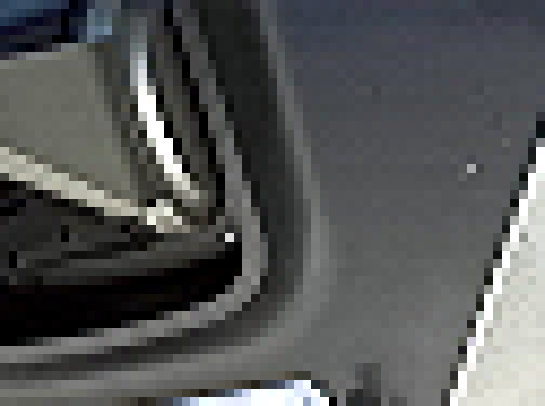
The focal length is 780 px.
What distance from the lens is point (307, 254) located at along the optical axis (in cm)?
39.2

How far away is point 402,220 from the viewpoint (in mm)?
382

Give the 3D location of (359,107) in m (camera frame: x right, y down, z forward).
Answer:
(0.042, -0.047, 0.380)

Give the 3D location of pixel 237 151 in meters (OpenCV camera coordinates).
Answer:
(-0.017, -0.026, 0.380)

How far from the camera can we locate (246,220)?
0.38m

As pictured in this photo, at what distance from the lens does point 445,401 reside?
390 mm

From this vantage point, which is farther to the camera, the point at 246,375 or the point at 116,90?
the point at 246,375

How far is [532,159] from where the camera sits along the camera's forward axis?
363 millimetres

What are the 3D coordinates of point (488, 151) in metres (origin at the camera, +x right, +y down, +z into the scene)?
(0.101, -0.025, 0.367)

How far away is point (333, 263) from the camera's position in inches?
15.39

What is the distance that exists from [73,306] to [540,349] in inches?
17.24

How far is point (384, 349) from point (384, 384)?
0.02m

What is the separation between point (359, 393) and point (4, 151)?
0.22 meters

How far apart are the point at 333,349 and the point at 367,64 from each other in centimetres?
14.4

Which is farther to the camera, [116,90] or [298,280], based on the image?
[298,280]

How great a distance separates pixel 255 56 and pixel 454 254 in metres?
0.14

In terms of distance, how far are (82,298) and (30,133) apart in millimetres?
182

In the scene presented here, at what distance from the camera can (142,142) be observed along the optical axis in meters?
0.33

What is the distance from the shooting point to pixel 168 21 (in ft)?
1.18

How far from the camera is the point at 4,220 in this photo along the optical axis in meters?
0.29
